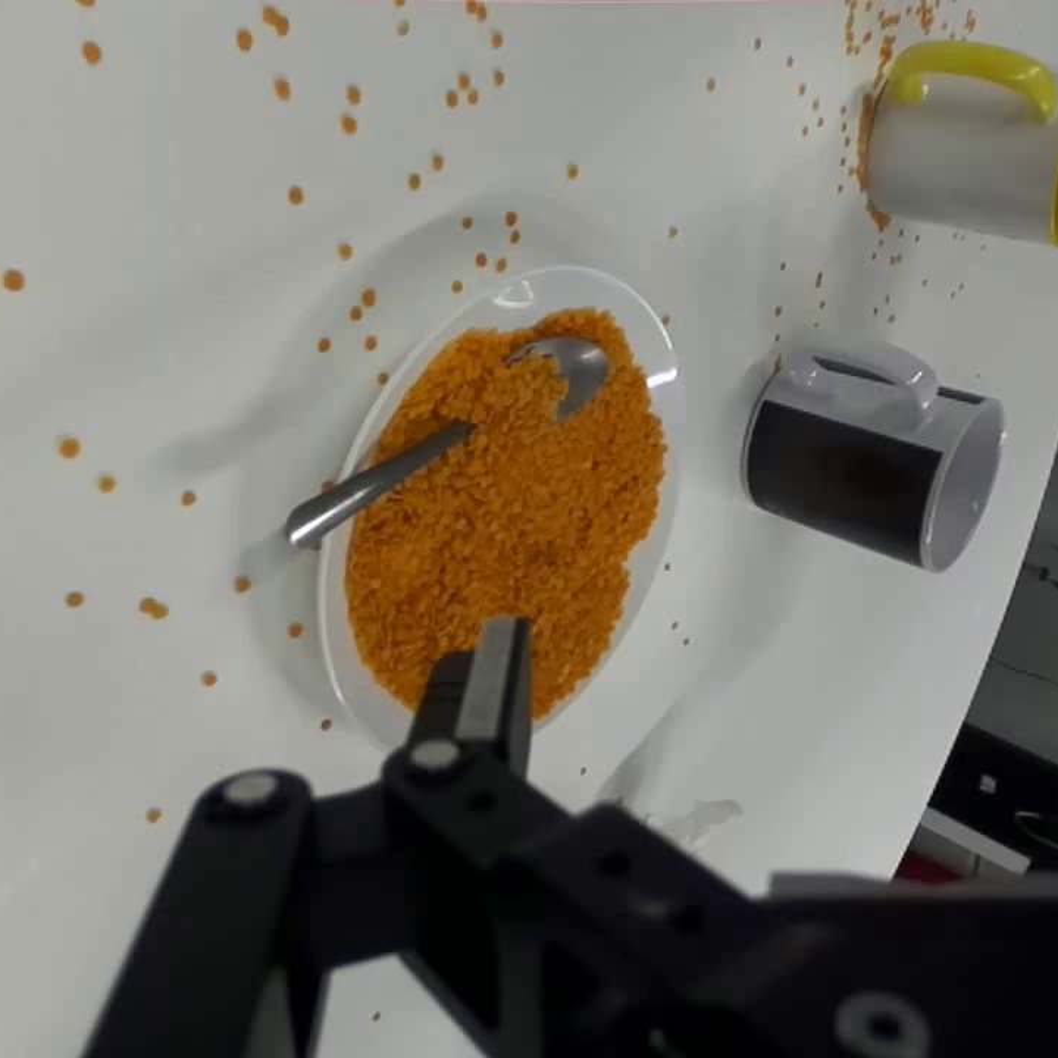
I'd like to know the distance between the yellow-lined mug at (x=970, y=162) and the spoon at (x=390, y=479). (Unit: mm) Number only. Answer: 336
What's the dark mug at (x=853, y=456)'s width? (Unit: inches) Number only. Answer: 5.0
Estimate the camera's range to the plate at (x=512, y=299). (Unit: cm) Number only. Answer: 32.7
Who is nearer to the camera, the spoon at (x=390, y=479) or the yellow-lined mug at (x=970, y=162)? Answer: spoon
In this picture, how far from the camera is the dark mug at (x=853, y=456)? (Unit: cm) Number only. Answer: 46.8
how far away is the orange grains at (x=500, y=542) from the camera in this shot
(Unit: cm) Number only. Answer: 36.1
